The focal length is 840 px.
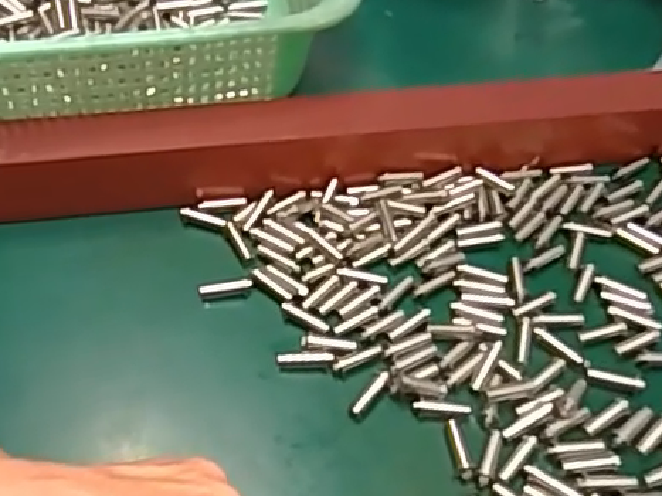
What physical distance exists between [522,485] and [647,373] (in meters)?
0.073

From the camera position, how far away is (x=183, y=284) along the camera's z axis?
35.3 centimetres

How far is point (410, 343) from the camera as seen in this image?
0.339m

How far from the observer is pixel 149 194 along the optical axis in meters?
0.368

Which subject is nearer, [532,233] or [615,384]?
[615,384]

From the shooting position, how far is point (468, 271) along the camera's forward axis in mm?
362

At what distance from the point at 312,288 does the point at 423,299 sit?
0.045 meters

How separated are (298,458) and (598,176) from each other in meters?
0.196

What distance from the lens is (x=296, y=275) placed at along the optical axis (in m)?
0.354

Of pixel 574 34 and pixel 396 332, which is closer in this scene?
pixel 396 332

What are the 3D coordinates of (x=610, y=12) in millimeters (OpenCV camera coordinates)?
(168, -142, 502)

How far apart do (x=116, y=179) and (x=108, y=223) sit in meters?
0.025

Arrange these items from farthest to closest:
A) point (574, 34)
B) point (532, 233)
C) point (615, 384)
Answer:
point (574, 34) → point (532, 233) → point (615, 384)

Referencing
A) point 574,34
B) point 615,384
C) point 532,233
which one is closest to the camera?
point 615,384

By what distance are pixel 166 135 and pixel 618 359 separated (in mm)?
203

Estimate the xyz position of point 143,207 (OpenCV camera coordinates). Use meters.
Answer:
(-0.083, -0.018, 0.373)

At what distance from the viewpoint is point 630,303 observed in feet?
1.171

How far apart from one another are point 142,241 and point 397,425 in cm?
13.3

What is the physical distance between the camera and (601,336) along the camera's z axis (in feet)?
1.142

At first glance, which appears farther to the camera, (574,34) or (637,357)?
(574,34)

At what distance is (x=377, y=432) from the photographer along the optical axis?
12.58 inches

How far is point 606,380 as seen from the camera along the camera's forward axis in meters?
0.336

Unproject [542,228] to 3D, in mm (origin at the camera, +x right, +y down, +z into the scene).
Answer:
(93, -9, 380)
